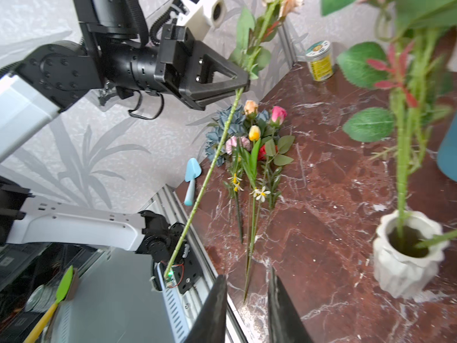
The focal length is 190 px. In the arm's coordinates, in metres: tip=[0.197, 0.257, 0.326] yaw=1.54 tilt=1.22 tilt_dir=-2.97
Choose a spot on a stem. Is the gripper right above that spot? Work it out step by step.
Stem: pixel (239, 91)
Where the gripper would land: (339, 329)
Error right in the image ≈ -0.023 m
Error up in the image ≈ 0.227 m
Image right, in the arm's axes = (cos(yaw), sin(yaw)) = (cos(1.54), sin(1.54)) = (0.031, 1.000)
Image up, in the arm's axes = (-sin(yaw), cos(yaw)) = (-1.000, 0.031)
Move = error right × image right + error up × image up = -0.023 × (0.031, 1.000) + 0.227 × (-1.000, 0.031) = (-0.228, -0.016) m
New position = tip + move = (0.197, 0.257) + (-0.228, -0.016) = (-0.031, 0.241) m
Length of the move = √((-0.228)² + (-0.016)²) = 0.229 m
Lined up (within 0.02 m)? 0.229 ≥ 0.02, so no
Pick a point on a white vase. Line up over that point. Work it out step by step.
White vase: pixel (403, 274)
Where the gripper would land: (339, 329)
Error right in the image ≈ 0.092 m
Error up in the image ≈ 0.032 m
Image right, in the arm's axes = (cos(yaw), sin(yaw)) = (cos(1.54), sin(1.54)) = (0.031, 1.000)
Image up, in the arm's axes = (-sin(yaw), cos(yaw)) = (-1.000, 0.031)
Move = error right × image right + error up × image up = 0.092 × (0.031, 1.000) + 0.032 × (-1.000, 0.031) = (-0.029, 0.093) m
New position = tip + move = (0.197, 0.257) + (-0.029, 0.093) = (0.168, 0.350) m
Length of the move = √((-0.029)² + 0.093²) = 0.097 m
Lined up before the move (within 0.02 m)? 0.097 ≥ 0.02, so no
